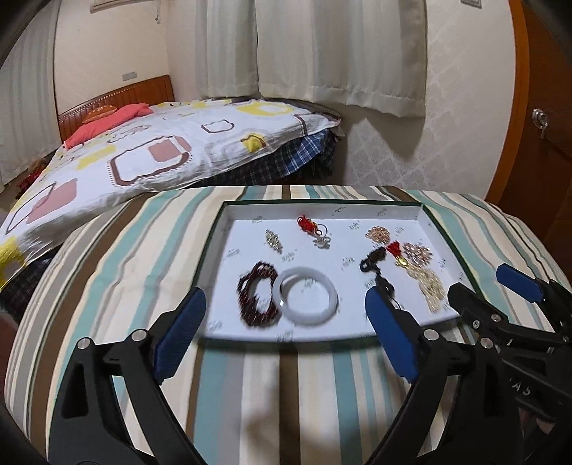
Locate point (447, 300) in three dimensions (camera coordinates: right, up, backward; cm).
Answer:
(20.4, -8.9, -21.2)

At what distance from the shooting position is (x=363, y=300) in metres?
0.227

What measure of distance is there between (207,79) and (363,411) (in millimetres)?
1741

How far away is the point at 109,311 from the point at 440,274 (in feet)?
1.447

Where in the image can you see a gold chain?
[377, 234]

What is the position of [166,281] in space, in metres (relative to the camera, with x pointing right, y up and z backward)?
(-0.150, -0.064, -0.243)

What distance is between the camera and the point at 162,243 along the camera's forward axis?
0.298m

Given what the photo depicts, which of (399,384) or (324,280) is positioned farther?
(324,280)

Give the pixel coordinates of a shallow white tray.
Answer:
[433, 234]

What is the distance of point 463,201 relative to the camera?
0.423 meters

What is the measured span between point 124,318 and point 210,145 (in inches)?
22.54

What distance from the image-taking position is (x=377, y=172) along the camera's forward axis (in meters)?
0.913

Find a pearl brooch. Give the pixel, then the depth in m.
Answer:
[416,252], 0.266 m

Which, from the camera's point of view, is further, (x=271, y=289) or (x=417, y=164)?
(x=417, y=164)

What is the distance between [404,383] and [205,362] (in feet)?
0.629

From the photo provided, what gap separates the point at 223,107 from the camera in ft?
3.299

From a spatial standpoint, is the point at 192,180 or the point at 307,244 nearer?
the point at 307,244

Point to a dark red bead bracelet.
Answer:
[258, 293]

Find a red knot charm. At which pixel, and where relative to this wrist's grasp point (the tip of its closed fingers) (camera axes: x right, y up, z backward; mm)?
[307, 223], offset (31, 46, -188)

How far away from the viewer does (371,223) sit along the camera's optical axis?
0.332m

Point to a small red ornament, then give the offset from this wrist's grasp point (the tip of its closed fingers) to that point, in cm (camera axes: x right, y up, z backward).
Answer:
(394, 248), offset (15.1, 1.1, -14.8)

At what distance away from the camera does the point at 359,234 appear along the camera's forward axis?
31.3 centimetres

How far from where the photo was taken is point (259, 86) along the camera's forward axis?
1080 millimetres
